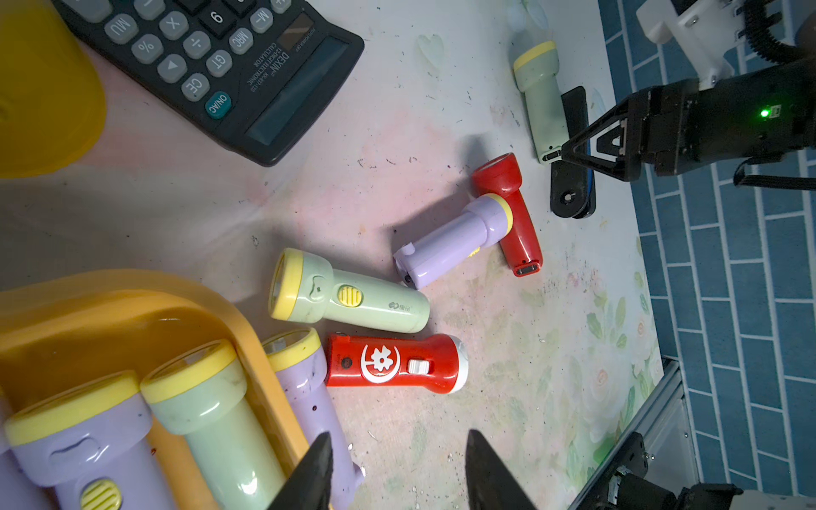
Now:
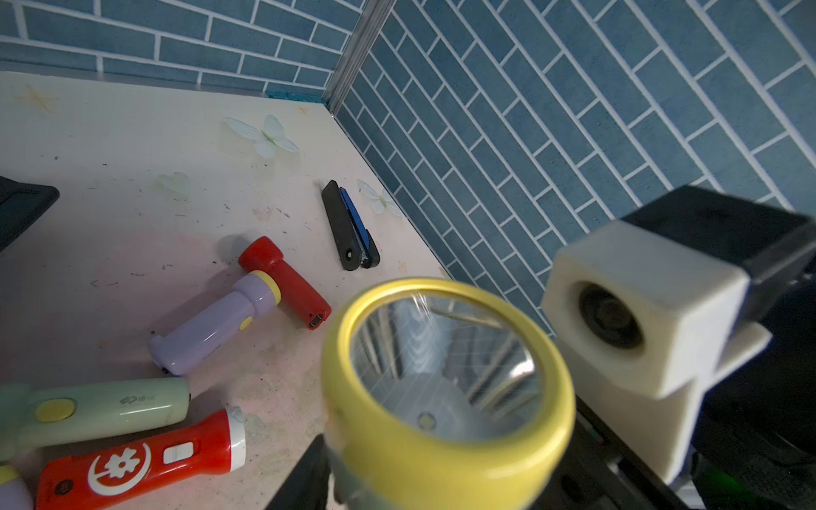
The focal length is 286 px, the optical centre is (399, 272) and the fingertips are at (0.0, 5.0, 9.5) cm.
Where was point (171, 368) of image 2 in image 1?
[415, 279]
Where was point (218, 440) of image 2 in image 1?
[446, 368]
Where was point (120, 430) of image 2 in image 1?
[379, 326]
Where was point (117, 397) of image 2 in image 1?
[387, 300]
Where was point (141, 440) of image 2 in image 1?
[391, 341]
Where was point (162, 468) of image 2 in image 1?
[406, 374]
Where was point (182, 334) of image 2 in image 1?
[430, 249]
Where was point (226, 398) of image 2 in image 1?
[436, 318]
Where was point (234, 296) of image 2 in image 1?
[477, 221]
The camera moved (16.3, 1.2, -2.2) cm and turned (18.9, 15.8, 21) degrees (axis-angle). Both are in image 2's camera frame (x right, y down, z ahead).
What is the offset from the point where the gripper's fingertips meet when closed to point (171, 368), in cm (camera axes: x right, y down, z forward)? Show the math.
In image 1: (415, 279)
Lens distortion: small
With the camera's turn undone = (415, 279) rotated by (-18.9, -15.8, -21) degrees = (355, 386)
Parallax in x = 355 - 171 = 184 px
Pixels from centre = 355 - 399 = -44 px
Depth = (focal length * move right - pixels from centre * move ahead) / parallax = (286 * 16.3 - (-44) * (-2.2)) / 184 = (4661.8 - 96.8) / 184 = 4565 / 184 = 24.8 cm
Right of the camera ~ -19.8 cm
Down from the camera ~ 7.7 cm
Offset = (right, down, depth) - fingertips = (-19.8, 7.7, 24.8) - (0.0, 5.0, 9.5) = (-19.8, 2.7, 15.3) cm
Would the fingertips close on that exact spot? no
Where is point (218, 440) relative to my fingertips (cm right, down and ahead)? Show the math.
In image 1: (446, 368)
Lens distortion: small
With the camera's turn undone = (446, 368) rotated by (-18.9, -15.8, -21) degrees = (424, 471)
Parallax in x = 424 - 218 = 206 px
Pixels from centre = 424 - 399 = 25 px
Depth = (focal length * move right - pixels from centre * move ahead) / parallax = (286 * 16.3 - 25 * (-2.2)) / 206 = (4661.8 - (-55)) / 206 = 4716.8 / 206 = 22.9 cm
Right of the camera ~ -14.5 cm
Down from the camera ~ 12.6 cm
Offset = (right, down, depth) - fingertips = (-14.5, 12.6, 22.9) - (0.0, 5.0, 9.5) = (-14.5, 7.6, 13.4) cm
Would the fingertips close on that exact spot? no
